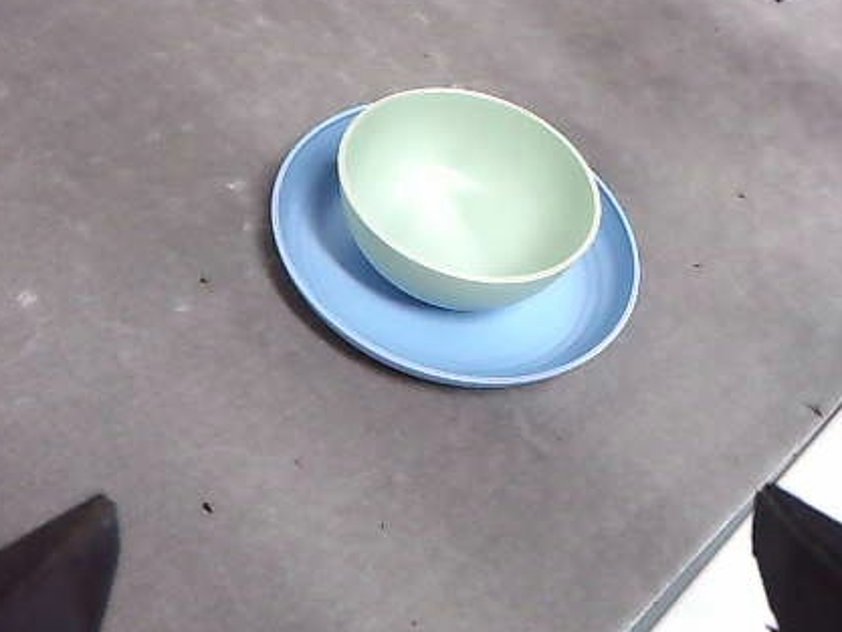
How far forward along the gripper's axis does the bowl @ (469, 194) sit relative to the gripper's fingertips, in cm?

40.0 centimeters.

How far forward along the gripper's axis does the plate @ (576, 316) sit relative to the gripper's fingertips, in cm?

34.5 centimeters.

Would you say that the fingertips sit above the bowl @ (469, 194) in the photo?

No.

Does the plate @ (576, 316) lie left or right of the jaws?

Right.

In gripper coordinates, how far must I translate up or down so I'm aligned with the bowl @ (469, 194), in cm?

5.7 centimeters down.

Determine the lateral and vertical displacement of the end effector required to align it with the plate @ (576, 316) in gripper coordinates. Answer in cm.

7.2 centimeters right; 10.8 centimeters down.

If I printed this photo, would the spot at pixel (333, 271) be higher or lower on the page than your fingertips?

Higher.

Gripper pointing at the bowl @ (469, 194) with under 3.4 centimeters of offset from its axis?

No.

